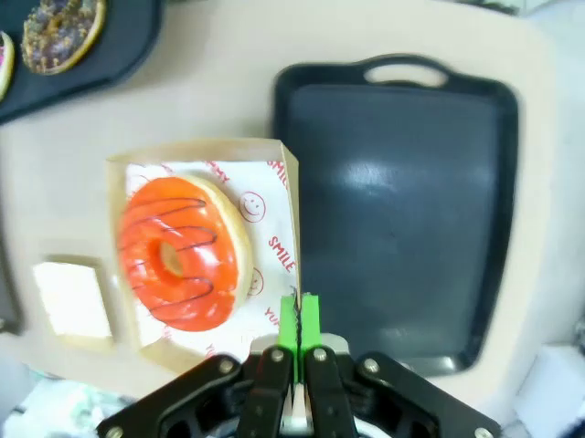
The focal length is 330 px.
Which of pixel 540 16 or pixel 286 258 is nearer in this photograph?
pixel 286 258

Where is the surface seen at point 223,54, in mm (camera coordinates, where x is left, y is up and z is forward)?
(80, 197, 335)

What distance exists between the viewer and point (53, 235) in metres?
0.41

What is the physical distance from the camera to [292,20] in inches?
12.63

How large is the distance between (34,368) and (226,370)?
0.71 m

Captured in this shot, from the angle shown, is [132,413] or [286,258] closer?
[132,413]

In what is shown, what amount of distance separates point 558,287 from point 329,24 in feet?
1.63

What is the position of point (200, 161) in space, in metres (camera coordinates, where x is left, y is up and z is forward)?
(0.051, 0.036, 0.175)

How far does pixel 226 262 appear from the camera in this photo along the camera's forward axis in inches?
6.36

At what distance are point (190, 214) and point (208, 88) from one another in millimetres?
244

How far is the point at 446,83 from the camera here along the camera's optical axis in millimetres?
317

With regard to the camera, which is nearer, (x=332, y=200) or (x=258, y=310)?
(x=258, y=310)

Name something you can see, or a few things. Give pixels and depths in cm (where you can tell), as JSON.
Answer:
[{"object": "red-iced donut", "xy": [177, 254]}, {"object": "cardboard box", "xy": [279, 173], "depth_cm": 16.7}]

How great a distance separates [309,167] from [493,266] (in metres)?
0.26

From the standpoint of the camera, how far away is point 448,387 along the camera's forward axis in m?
0.44

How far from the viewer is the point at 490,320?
371 mm

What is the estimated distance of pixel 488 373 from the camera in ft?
1.41

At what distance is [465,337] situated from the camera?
40.7 cm
